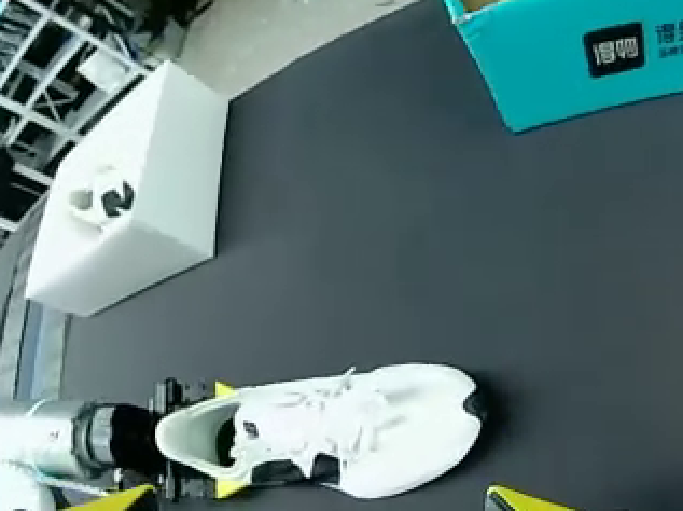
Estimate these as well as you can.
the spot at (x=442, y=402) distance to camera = 313mm
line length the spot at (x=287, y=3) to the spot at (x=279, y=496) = 2694mm
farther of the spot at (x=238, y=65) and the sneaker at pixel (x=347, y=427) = The spot at (x=238, y=65)
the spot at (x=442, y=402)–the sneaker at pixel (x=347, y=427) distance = 73mm
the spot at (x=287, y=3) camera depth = 2420mm
